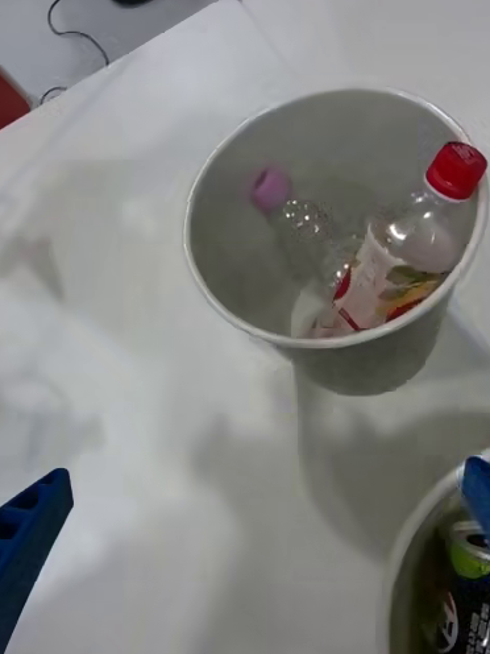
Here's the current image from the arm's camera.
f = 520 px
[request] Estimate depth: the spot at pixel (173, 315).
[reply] 624 millimeters
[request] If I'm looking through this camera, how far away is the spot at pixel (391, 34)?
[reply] 687 millimeters
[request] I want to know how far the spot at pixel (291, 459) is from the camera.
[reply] 520 millimeters
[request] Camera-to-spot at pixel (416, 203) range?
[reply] 336 millimeters
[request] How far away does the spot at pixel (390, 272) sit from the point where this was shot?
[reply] 346 millimeters
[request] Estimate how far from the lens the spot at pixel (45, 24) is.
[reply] 2264 millimeters
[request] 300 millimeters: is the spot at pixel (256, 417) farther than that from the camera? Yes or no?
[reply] Yes
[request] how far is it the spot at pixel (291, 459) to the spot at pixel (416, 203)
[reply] 290 millimeters
